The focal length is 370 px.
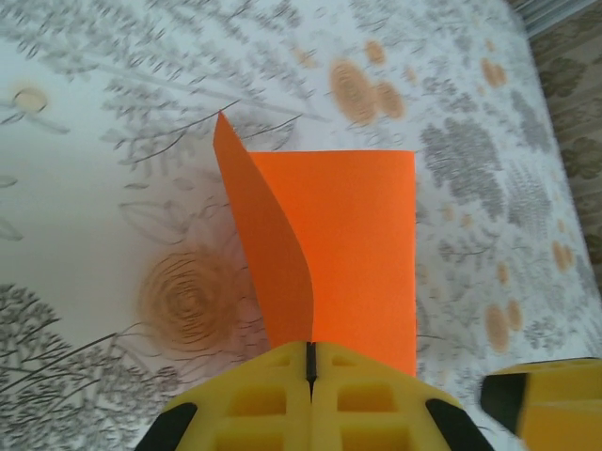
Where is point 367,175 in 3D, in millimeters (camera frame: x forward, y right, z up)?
(127, 22, 18)

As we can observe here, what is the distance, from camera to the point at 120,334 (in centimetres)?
12.4

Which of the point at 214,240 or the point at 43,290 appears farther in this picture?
the point at 214,240

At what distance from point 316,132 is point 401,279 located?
11.8 centimetres

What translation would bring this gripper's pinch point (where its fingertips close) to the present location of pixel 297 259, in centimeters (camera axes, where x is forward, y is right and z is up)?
(2.3, -0.4, 2.4)

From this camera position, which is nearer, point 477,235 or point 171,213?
point 171,213

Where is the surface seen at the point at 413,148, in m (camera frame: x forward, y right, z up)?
(0.279, 0.083, 0.059)

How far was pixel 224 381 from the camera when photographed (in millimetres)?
71

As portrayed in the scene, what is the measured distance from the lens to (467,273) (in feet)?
0.942

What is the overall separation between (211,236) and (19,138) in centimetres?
7.3

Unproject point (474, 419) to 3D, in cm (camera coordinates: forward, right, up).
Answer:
(24.8, 11.7, -13.3)

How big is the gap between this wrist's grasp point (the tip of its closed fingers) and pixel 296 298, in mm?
28

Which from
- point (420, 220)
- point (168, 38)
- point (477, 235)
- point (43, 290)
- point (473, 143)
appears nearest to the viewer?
point (43, 290)

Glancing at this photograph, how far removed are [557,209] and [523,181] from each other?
10.6 cm

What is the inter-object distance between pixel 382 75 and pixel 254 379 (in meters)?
0.257

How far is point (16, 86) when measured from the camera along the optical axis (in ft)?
0.397

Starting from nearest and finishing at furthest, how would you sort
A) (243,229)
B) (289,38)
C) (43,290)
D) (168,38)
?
(43,290) → (243,229) → (168,38) → (289,38)

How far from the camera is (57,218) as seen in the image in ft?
0.394

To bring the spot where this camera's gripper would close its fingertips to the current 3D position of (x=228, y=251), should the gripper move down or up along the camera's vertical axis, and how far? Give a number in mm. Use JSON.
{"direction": "up", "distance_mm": 23}

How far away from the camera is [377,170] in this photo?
0.417 ft

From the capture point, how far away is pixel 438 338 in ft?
0.798

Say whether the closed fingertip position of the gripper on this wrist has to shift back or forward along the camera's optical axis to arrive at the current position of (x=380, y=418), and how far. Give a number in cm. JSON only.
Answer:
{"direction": "back", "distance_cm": 3.6}

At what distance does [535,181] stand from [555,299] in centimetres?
14.6

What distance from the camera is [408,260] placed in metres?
0.123

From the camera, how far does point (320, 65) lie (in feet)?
0.750

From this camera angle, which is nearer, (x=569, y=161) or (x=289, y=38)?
(x=289, y=38)

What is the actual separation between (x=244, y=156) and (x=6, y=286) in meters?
0.082
